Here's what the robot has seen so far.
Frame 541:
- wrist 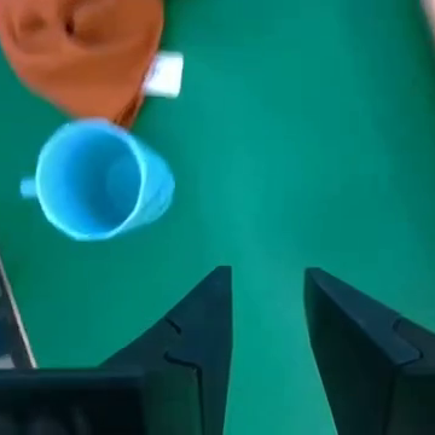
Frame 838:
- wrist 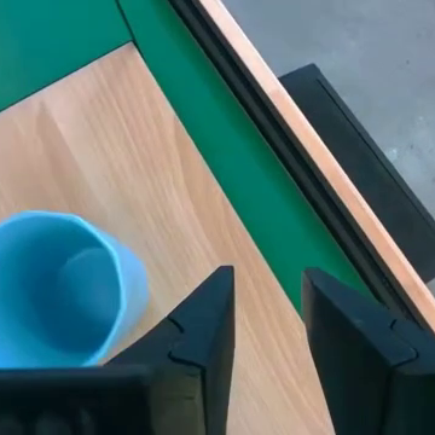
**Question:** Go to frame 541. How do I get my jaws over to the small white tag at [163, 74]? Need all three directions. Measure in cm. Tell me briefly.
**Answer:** 8.9 cm to the left, 5.4 cm up and 31.8 cm forward, gripper frame.

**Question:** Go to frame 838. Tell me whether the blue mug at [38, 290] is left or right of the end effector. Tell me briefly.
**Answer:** Left, judging by the image.

